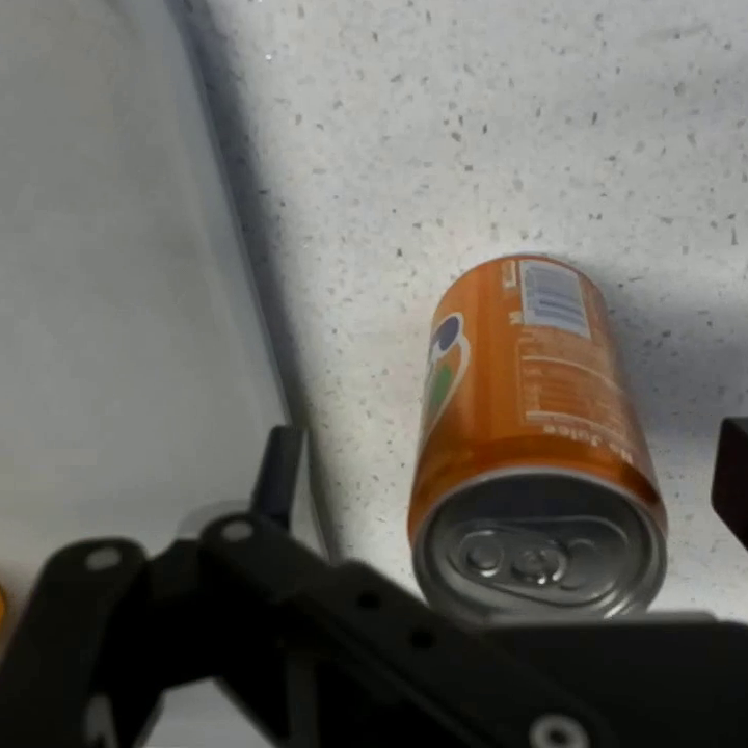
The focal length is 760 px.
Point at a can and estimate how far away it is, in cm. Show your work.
Pixel: (535, 502)
Endpoints: (419, 442), (641, 432)
Apparent span = √((641 - 419)² + (442 - 432)²) = 222 px
Physical span ≈ 5.0 cm
Distance from the camera = focal length × physical span / apparent span = 760 × 5.0 / 222 = 17.1 cm
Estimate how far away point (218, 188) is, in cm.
21.8
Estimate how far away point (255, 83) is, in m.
0.218
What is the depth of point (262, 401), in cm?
26.0
